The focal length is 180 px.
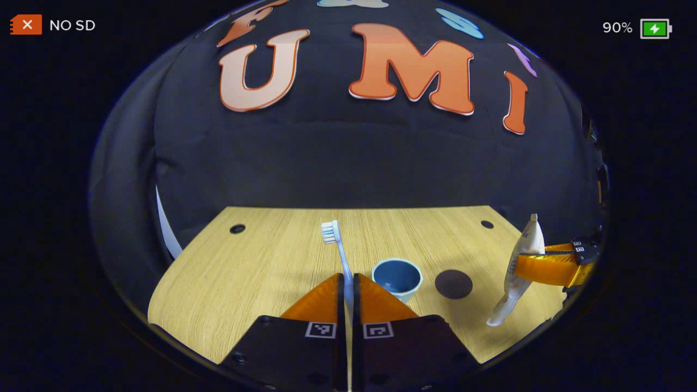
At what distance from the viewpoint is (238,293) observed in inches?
10.93

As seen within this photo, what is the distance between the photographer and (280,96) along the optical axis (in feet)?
1.28

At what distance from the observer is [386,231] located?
1.695ft

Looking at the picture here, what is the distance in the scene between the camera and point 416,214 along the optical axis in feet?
1.97

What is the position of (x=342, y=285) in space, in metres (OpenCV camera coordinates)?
(-0.004, 0.074, 0.118)

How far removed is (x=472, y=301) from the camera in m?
0.25

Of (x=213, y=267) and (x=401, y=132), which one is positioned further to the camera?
(x=401, y=132)

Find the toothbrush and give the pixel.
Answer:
[347, 274]

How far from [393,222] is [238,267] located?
1.610ft

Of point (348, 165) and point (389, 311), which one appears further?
point (348, 165)

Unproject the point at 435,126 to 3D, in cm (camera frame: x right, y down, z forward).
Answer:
(26.5, -25.2, 43.7)

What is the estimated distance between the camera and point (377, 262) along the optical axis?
0.40 m

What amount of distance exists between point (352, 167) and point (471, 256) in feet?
1.57

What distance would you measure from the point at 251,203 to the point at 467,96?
89.7 centimetres

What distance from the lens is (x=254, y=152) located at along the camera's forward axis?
0.50 meters

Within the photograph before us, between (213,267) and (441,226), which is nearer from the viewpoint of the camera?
(213,267)

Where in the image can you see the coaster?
(453, 283)

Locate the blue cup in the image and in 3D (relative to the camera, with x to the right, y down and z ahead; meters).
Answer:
(397, 277), at (0.092, 0.164, 0.287)

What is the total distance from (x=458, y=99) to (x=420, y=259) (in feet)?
1.81

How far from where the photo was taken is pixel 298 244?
46.2 centimetres
